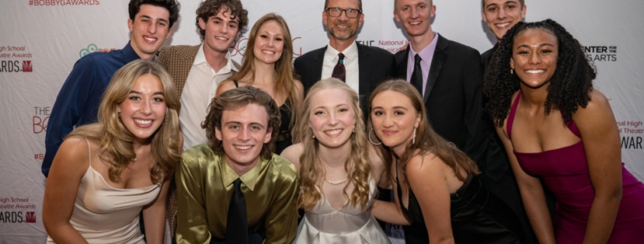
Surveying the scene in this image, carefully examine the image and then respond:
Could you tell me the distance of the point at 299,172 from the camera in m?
2.59

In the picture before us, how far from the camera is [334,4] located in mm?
3336

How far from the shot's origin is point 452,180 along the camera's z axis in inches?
89.4

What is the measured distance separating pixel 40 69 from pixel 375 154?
3.41 meters

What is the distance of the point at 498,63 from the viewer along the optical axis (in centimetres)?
246

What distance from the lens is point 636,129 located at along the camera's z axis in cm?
396

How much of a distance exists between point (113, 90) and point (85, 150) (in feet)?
1.00

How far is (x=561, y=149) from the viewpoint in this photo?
2154mm

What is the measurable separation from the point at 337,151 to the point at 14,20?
3.58 m

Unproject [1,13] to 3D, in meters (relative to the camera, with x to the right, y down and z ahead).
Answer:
(-2.98, -1.01, 4.28)

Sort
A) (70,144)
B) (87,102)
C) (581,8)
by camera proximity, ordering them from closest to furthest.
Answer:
1. (70,144)
2. (87,102)
3. (581,8)

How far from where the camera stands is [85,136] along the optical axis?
2.19 metres

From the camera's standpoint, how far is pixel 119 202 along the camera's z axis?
225cm

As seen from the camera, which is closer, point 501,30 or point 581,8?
point 501,30

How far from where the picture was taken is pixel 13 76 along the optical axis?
14.1 feet

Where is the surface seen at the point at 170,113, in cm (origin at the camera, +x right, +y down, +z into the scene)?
(-77, -4, 235)

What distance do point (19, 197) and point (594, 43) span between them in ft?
17.7

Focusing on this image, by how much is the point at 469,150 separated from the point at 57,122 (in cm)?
257

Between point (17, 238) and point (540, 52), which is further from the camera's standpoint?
point (17, 238)

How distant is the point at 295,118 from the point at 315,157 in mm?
508

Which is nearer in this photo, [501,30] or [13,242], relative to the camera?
[501,30]

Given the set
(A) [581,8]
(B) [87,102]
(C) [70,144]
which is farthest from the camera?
(A) [581,8]

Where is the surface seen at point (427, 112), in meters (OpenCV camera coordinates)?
(0.69, -0.07, 3.03)
